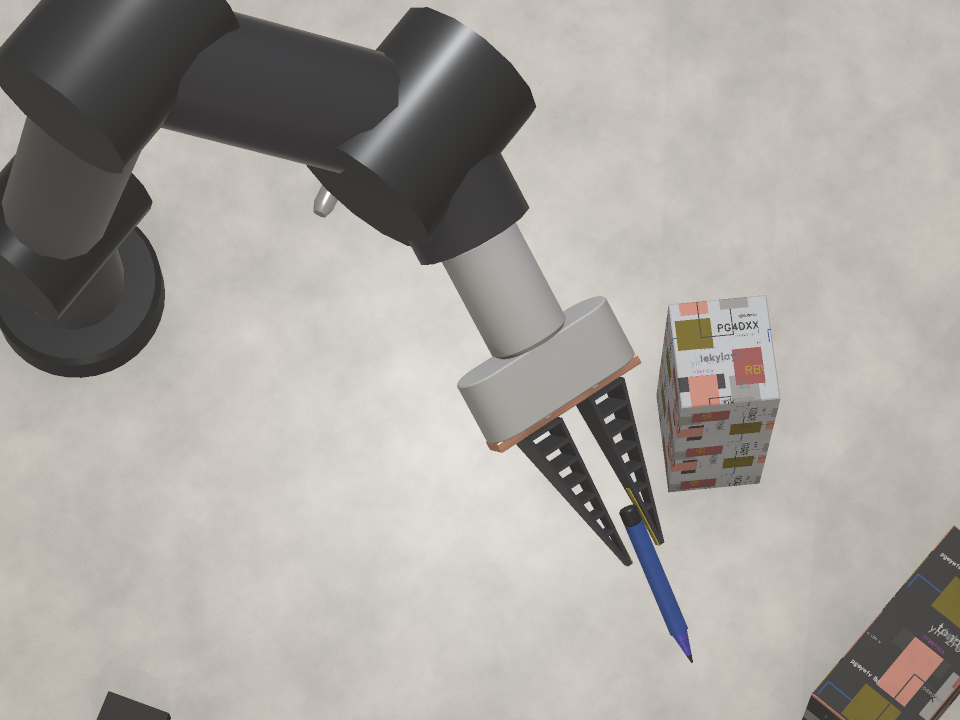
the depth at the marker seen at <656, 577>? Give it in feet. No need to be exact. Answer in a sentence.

The estimated depth of the marker seen at <656, 577> from the camera is 6 ft.

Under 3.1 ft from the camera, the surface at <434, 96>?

No.

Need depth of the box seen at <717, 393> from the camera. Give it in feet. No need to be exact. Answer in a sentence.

In camera coordinates, the box seen at <717, 393> has a depth of 7 ft.

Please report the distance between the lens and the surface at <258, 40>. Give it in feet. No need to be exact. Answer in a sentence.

The range from the camera to the surface at <258, 40> is 6 ft.

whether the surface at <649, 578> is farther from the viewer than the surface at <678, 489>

No.

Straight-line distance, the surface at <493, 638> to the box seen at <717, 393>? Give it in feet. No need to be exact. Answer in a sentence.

Measured point to point, the surface at <493, 638> and the box seen at <717, 393> are 1 ft apart.

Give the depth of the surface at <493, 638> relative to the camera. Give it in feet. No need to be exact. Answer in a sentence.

Measured from the camera, the surface at <493, 638> is 7 ft away.

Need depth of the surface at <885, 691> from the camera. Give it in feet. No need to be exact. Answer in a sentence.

Looking through the camera, the surface at <885, 691> is about 7 ft away.

